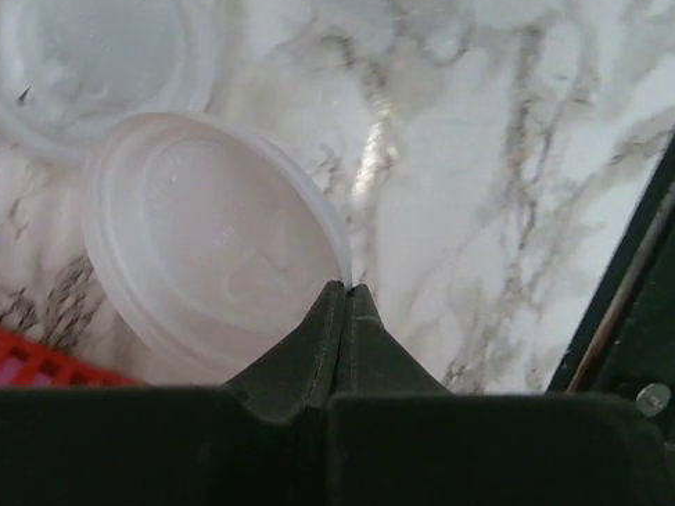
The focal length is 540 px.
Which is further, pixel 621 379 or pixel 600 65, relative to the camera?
pixel 621 379

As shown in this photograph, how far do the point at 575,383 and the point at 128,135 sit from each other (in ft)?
1.120

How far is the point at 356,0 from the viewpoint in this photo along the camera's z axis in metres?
0.250

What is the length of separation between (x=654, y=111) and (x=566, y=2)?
0.089 meters

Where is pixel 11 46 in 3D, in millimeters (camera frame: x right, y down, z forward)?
(-121, -77, 205)

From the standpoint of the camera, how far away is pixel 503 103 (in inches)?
11.12

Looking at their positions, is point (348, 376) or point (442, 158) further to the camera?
point (442, 158)

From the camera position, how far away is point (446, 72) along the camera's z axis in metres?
0.271

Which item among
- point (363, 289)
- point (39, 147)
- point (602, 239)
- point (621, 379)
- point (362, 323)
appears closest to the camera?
point (362, 323)

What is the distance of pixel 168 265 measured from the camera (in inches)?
6.94

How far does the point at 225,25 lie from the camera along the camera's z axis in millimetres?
244

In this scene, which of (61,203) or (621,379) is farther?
(621,379)

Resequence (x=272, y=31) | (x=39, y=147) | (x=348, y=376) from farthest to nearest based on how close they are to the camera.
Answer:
(x=272, y=31)
(x=39, y=147)
(x=348, y=376)

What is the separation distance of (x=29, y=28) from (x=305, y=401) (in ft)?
0.655

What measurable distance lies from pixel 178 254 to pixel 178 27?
0.122 meters

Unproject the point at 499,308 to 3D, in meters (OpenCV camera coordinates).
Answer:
(0.101, 0.034, 0.334)

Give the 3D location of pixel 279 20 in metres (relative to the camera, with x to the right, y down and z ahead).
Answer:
(-0.027, -0.107, 0.247)

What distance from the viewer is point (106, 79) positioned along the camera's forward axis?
0.757 feet

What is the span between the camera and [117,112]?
245 millimetres

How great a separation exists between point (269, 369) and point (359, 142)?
20.3 centimetres

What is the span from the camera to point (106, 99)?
23.5cm

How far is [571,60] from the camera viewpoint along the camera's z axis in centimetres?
28.0
